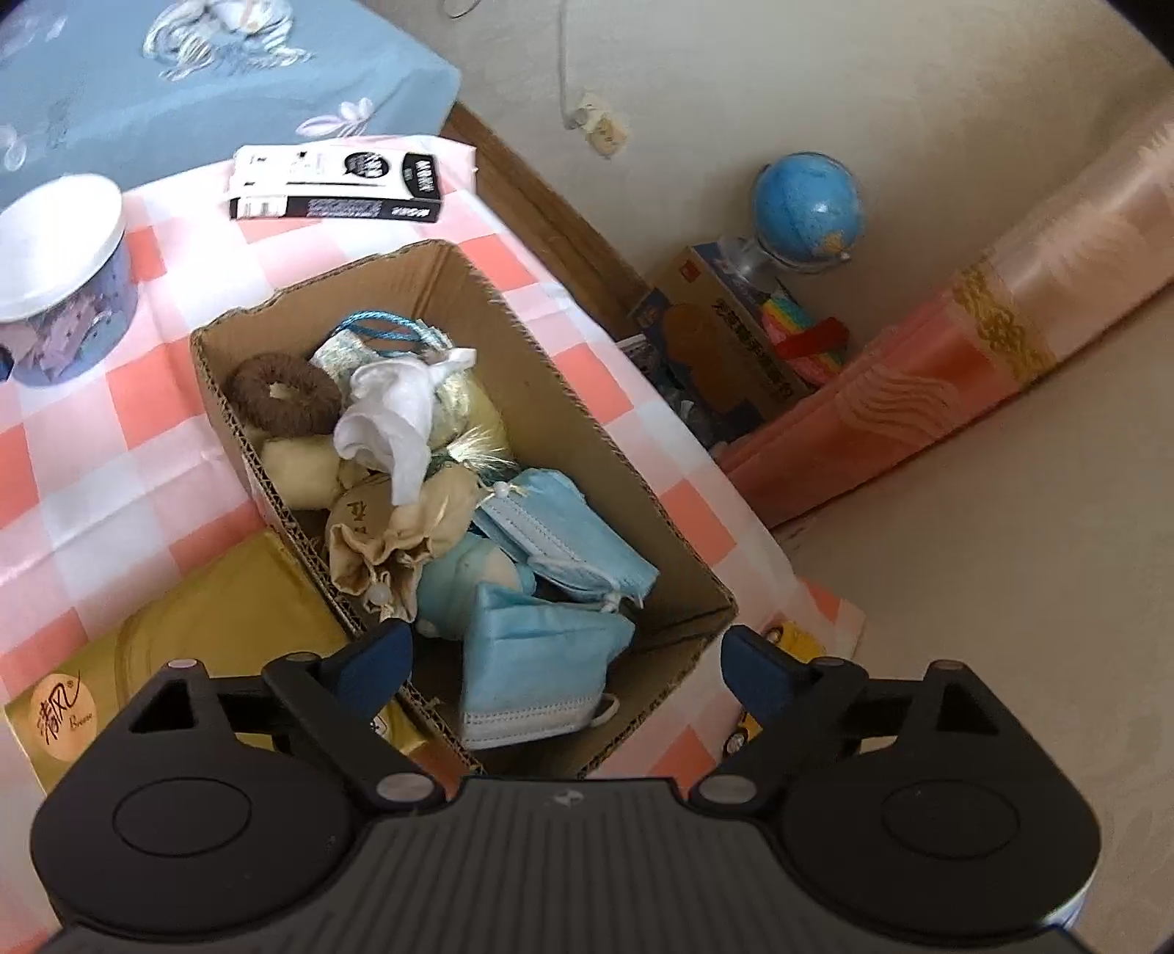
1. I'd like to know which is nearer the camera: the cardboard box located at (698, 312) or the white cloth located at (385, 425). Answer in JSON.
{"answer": "white cloth"}
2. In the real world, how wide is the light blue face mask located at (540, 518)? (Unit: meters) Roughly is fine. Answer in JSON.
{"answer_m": 0.04}
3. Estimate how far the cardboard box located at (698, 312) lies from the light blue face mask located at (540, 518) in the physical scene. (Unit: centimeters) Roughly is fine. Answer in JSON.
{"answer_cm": 79}
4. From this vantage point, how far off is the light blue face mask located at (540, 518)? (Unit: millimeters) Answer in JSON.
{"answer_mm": 238}
